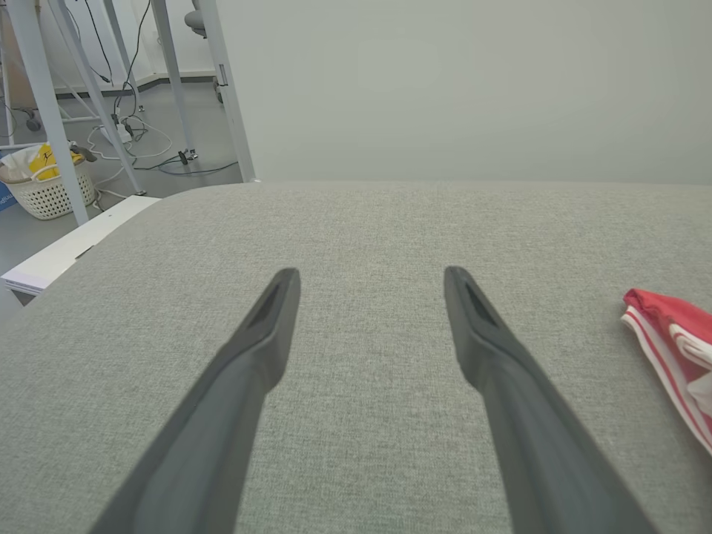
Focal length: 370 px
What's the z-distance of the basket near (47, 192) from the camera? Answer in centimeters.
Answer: 118.9 cm
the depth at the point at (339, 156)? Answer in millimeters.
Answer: 674 mm
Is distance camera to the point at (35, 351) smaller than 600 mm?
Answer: yes
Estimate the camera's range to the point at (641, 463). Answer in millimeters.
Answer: 167 mm
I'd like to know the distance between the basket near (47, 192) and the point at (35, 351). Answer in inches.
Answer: 50.4 in
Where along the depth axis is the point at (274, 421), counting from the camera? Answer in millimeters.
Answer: 198 mm
